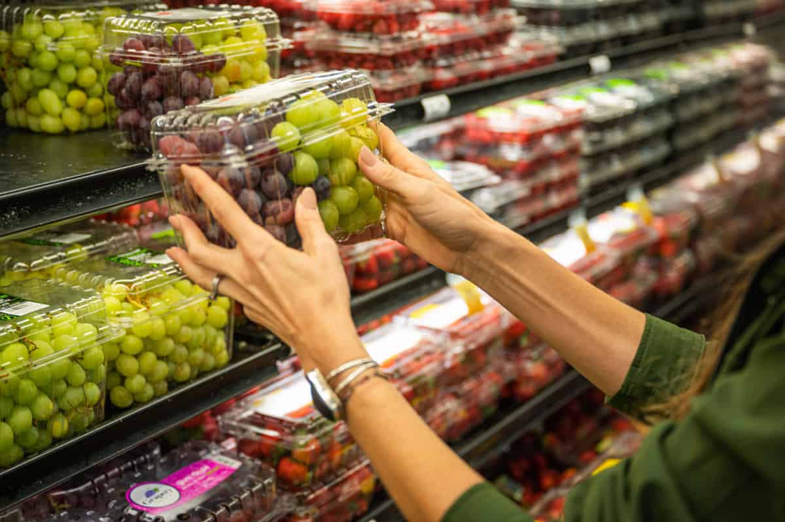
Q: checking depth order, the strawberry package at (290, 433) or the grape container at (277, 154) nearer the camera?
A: The grape container is nearer.
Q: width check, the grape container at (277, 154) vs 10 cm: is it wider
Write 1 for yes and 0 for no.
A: 1
